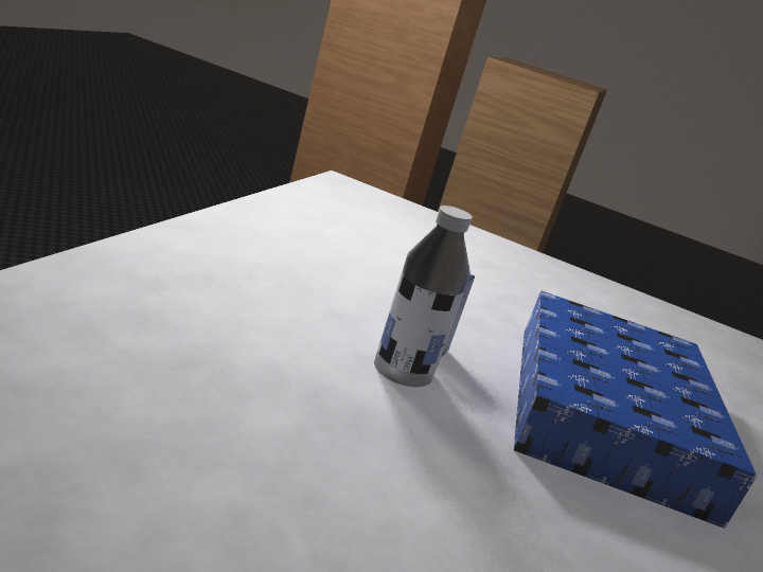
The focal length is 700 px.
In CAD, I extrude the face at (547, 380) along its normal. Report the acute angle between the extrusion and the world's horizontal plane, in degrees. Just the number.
90
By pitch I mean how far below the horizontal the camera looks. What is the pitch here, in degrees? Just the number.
23
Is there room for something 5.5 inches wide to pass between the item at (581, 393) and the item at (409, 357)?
no
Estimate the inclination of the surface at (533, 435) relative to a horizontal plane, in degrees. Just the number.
90
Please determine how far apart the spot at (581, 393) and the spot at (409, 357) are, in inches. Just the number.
6.1
